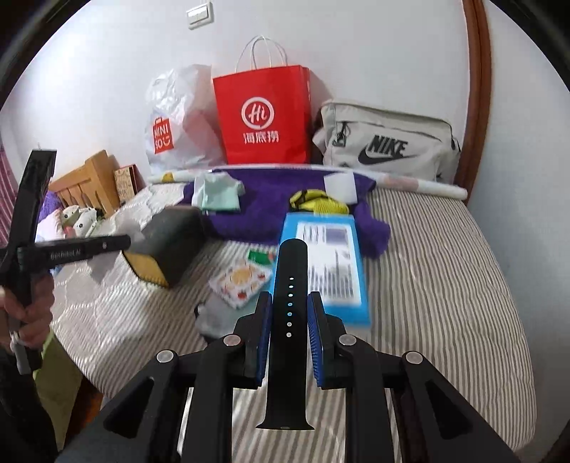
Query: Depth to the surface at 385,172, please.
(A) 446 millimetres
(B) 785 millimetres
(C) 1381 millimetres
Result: (A) 446 millimetres
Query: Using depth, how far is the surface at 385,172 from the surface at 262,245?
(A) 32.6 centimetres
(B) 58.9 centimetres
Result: (A) 32.6 centimetres
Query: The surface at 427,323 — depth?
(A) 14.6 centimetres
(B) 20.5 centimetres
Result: (B) 20.5 centimetres
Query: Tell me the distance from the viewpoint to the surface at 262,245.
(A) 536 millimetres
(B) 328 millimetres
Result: (B) 328 millimetres
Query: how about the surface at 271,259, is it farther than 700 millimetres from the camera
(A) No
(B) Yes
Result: (A) No
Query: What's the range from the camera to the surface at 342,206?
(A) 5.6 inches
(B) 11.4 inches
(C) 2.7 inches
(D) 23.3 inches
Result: (B) 11.4 inches
